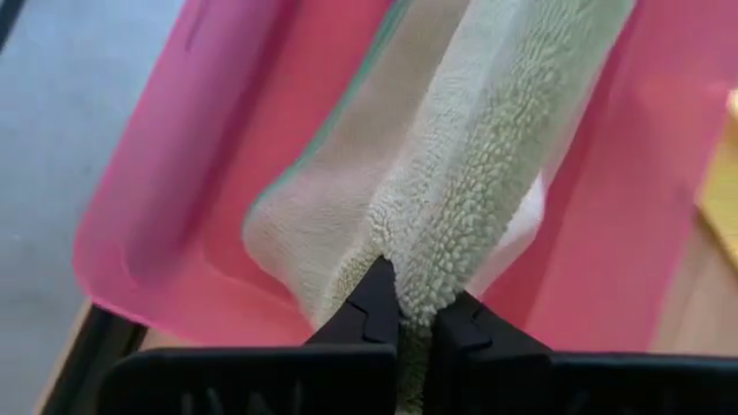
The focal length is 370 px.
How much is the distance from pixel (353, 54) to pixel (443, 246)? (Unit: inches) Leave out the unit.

5.7

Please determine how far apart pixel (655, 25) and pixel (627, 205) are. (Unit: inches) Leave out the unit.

3.6

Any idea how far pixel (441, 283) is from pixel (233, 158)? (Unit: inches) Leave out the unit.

5.8

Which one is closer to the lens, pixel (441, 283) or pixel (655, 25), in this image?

pixel (441, 283)

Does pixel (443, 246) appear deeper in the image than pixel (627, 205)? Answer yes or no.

no

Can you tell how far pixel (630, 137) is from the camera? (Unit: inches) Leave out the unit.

7.2

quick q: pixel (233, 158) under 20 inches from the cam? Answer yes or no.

yes

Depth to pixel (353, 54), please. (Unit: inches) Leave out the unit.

7.6

